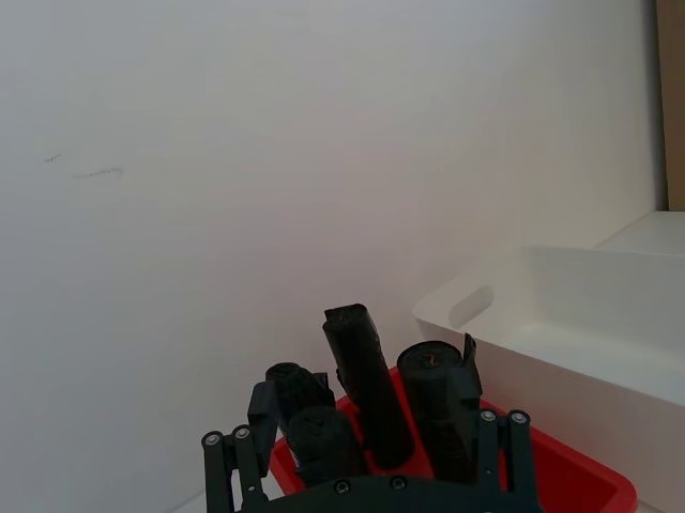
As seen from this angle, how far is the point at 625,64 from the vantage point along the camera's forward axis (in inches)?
27.97

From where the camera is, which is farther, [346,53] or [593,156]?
[593,156]

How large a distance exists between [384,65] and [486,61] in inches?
6.53

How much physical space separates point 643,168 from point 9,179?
3.066 ft

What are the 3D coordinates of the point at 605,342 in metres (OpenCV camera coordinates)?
(0.298, 0.105, 0.477)

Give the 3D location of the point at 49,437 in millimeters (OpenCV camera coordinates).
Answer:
(-269, 172, 382)

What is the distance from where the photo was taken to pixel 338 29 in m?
0.468

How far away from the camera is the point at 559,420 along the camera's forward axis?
0.336m

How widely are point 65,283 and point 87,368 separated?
0.269 ft

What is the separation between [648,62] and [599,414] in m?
0.718

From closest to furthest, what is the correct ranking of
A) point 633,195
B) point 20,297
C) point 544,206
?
1. point 20,297
2. point 544,206
3. point 633,195

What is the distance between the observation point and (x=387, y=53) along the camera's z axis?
50.0cm

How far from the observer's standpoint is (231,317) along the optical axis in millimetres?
449

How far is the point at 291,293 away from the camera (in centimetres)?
47.7

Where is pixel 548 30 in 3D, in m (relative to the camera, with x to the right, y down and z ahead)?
(0.302, -0.326, 0.617)

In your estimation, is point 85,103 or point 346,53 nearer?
point 85,103

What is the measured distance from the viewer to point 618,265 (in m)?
0.439

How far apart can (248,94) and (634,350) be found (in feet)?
1.617

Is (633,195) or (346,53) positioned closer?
(346,53)

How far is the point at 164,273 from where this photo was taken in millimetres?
413

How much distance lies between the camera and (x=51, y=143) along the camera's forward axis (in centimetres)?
36.0

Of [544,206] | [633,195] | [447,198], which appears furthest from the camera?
[633,195]

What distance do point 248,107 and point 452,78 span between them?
0.276 meters
